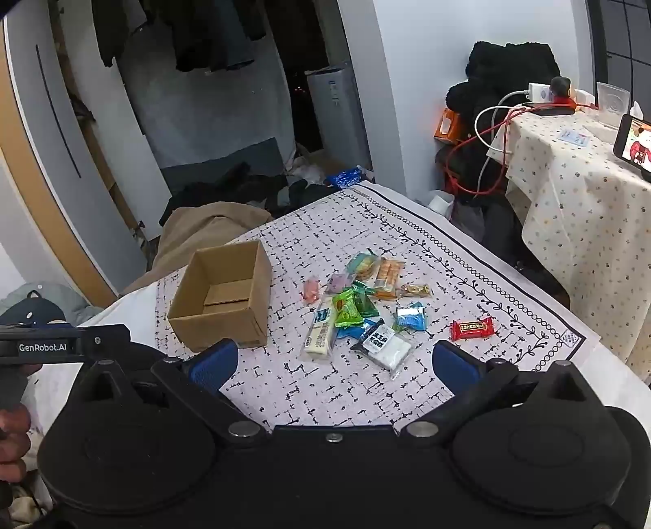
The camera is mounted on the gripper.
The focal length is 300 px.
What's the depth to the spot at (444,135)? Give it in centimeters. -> Approximately 106.5 centimeters.
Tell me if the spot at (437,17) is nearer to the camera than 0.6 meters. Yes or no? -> no
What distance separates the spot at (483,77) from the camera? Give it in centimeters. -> Around 82.3 centimeters.
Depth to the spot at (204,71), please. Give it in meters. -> 1.599 meters.
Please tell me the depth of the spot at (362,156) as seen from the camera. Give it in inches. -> Close to 64.8 inches.
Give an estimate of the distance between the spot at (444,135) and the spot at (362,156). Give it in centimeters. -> Best guess: 65.0 centimeters.
